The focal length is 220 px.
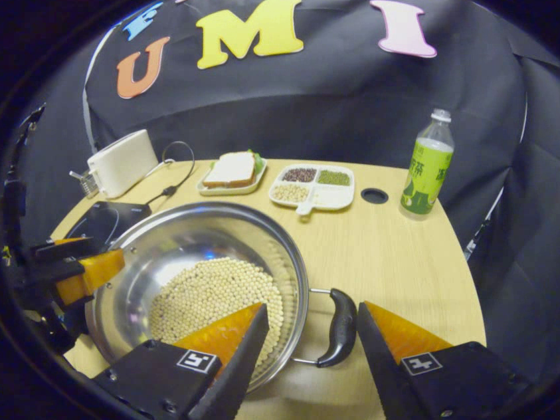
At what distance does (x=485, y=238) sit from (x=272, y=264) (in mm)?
894

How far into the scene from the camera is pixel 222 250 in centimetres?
28.7

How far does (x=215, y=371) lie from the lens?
0.062m

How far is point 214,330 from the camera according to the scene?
4.03 inches

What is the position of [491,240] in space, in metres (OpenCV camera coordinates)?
(0.802, 0.119, 0.508)

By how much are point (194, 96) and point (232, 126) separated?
0.198 metres

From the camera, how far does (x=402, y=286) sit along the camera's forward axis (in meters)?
0.223

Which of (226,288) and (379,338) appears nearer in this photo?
(379,338)

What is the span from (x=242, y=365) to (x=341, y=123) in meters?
0.648

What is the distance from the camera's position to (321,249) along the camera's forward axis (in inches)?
11.83

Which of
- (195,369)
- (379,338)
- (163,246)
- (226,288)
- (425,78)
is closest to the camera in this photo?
(195,369)

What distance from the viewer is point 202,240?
29.2 centimetres

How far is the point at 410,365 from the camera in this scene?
1.98 inches

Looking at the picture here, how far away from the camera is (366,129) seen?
55.5 cm

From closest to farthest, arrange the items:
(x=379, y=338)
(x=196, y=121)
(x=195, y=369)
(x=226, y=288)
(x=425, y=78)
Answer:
(x=195, y=369) → (x=379, y=338) → (x=226, y=288) → (x=425, y=78) → (x=196, y=121)

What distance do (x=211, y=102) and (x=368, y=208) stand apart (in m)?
0.616

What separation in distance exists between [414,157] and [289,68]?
471 millimetres

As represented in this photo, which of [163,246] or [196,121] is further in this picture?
[196,121]

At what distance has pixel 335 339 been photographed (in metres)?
0.137

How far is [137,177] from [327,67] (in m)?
0.678

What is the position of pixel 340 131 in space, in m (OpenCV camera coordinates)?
(0.172, -0.269, 0.585)

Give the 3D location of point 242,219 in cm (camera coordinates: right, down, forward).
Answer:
(-4.8, 1.3, 26.6)

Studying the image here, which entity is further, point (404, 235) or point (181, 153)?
point (181, 153)
